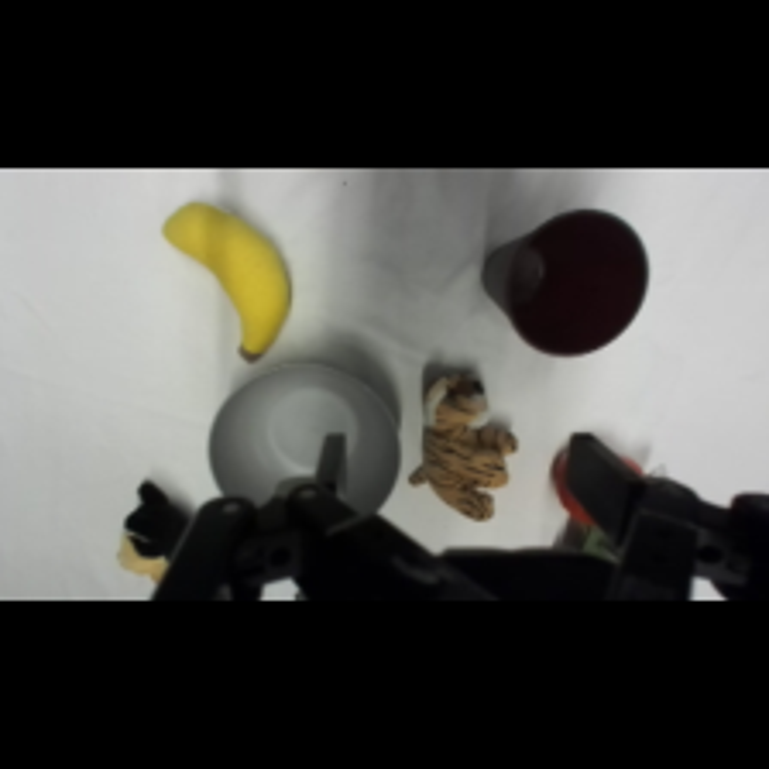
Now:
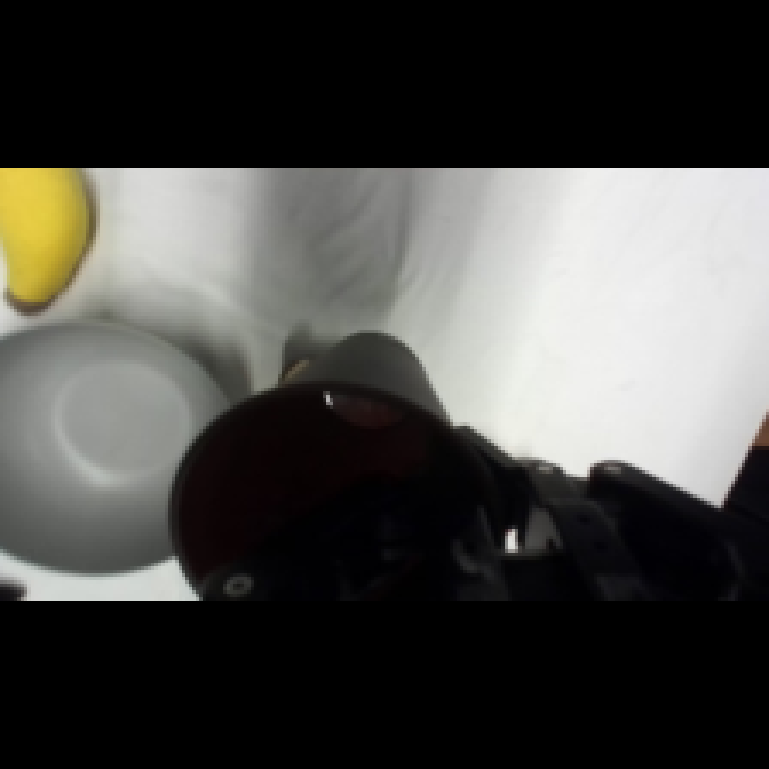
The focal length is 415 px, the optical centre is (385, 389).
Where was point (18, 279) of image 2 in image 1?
[249, 340]
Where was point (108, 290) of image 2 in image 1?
[299, 338]
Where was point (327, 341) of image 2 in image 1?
[458, 360]
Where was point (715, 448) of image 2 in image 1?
out of view
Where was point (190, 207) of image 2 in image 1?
[352, 272]
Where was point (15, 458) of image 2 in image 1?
[249, 460]
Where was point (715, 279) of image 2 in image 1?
out of view
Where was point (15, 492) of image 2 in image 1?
[250, 484]
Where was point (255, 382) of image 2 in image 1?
[402, 397]
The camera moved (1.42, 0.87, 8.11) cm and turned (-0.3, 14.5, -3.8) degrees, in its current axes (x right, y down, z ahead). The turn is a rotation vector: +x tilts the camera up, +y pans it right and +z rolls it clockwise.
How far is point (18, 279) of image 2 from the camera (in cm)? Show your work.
In image 1: (249, 340)
Lens distortion: small
Without the rotation = (249, 340) rotated by (0.3, -14.5, 3.8) degrees = (123, 318)
Shift in x = 123 - 18 = 105 px
Pixels from centre = 123 - 385 = -262 px
Depth = (focal length × move right - pixels from centre × move ahead) / shift = (415 × 1.42 - (-262) × 8.11) / 105 = (589.3 - (-2124.82)) / 105 = 2714.12 / 105 = 25.8 cm
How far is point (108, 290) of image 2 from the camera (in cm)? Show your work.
In image 1: (299, 338)
Lens distortion: small
Without the rotation = (299, 338) rotated by (0.3, -14.5, 3.8) degrees = (185, 321)
Shift in x = 185 - 108 = 77 px
Pixels from centre = 185 - 385 = -200 px
Depth = (focal length × move right - pixels from centre × move ahead) / shift = (415 × 1.42 - (-200) × 8.11) / 77 = (589.3 - (-1622)) / 77 = 2211.3 / 77 = 28.7 cm
